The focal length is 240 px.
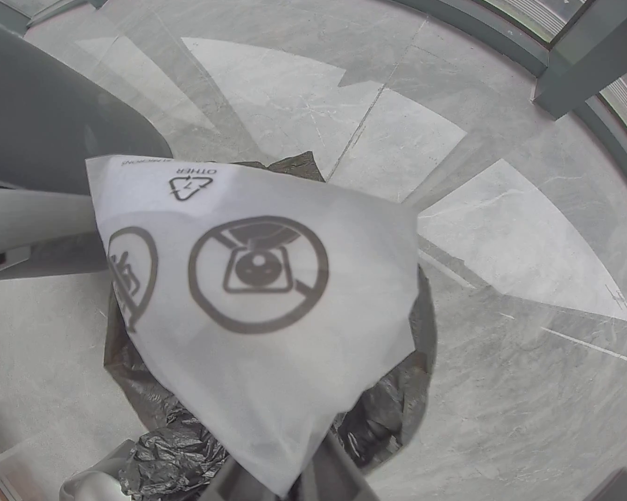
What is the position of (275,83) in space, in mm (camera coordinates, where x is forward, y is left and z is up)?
(375, 57, 289)

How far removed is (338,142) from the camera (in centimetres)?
35.9

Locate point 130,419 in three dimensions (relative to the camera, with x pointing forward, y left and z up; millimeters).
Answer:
(368, 407, -373)

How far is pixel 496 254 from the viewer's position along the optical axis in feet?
1.168

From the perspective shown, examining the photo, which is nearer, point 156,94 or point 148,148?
point 148,148

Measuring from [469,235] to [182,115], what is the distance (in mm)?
554

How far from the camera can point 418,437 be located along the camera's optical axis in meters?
0.334

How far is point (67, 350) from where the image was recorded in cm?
39.2

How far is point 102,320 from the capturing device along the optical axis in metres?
0.388

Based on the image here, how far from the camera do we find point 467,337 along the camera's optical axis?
0.346 m

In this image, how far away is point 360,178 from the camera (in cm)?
35.3

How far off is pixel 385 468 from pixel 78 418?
2.622 ft

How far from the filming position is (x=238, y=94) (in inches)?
15.17

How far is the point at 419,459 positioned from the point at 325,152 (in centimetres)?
55.2

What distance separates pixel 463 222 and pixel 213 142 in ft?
1.425

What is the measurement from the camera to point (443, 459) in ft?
1.068

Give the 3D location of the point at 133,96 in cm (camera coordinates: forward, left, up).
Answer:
(42.7, 40.3, 37.6)

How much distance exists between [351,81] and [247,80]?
0.181 m

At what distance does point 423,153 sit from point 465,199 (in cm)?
9.9
